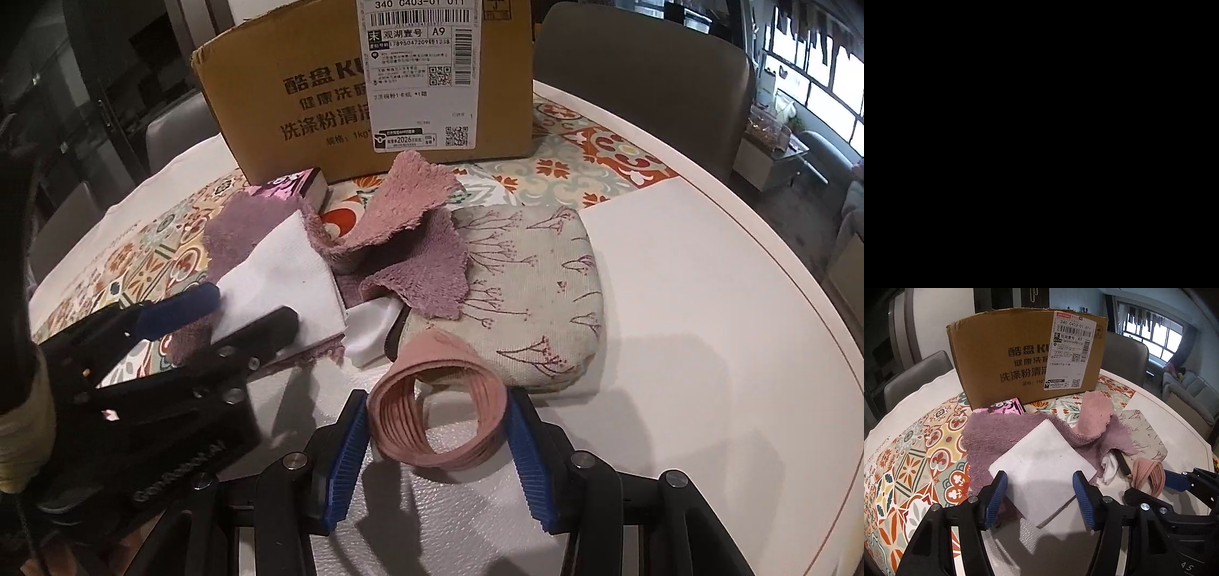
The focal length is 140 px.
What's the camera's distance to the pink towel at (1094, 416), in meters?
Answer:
Along the camera's viewing axis, the pink towel at (1094, 416) is 0.138m out.
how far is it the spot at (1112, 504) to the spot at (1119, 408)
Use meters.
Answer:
Taking depth into account, the spot at (1112, 504) and the spot at (1119, 408) are 0.202m apart.
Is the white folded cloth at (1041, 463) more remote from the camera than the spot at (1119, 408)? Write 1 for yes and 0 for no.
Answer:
0
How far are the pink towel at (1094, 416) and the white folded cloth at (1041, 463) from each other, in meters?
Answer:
In the real scene, the pink towel at (1094, 416) and the white folded cloth at (1041, 463) are separated by 0.075m, point to point.
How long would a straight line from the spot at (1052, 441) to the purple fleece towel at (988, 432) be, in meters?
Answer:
The distance of the spot at (1052, 441) from the purple fleece towel at (988, 432) is about 0.070m.
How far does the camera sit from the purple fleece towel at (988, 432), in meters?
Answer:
Measured from the camera, the purple fleece towel at (988, 432) is 0.141m away.
